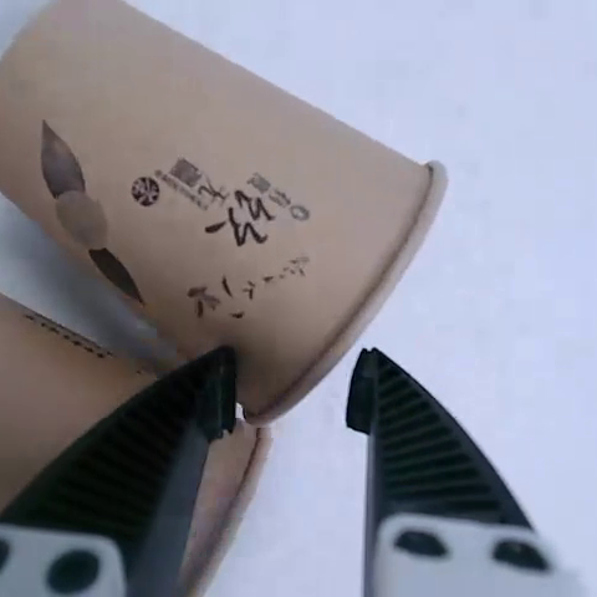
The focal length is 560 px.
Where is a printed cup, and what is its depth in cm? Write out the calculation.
Pixel: (258, 226)
Opposite edges: (16, 39), (374, 315)
Size in pixels = √((374 - 16)² + (315 - 39)²) = 452 px
Physical size ≈ 9.8 cm
Depth = focal length × physical size / size in pixels = 560 × 9.8 / 452 = 12.1 cm
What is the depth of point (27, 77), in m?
0.126
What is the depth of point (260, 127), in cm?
11.9
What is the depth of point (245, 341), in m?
0.120
